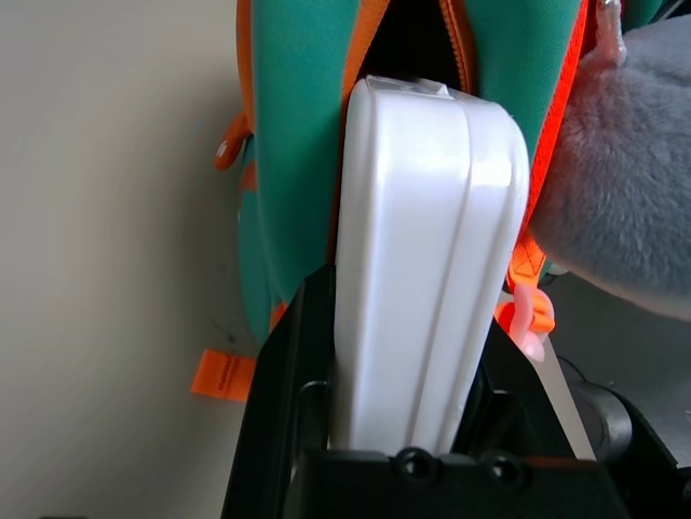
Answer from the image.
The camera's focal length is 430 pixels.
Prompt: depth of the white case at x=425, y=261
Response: 2.9 inches

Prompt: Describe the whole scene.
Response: A white case with rounded edges sits between the black jaws of a gripper, in front of an open teal bag with orange trim. A fuzzy grey item is on the right, near a bright orange strap and a small pink object. The left side is a plain, pale surface with an orange tag in front of it.

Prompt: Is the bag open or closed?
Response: The bag is open, with a dark gap showing between its orange edges.

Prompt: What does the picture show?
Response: A black gripper holds a glossy white case at the opening of a teal and orange bag.

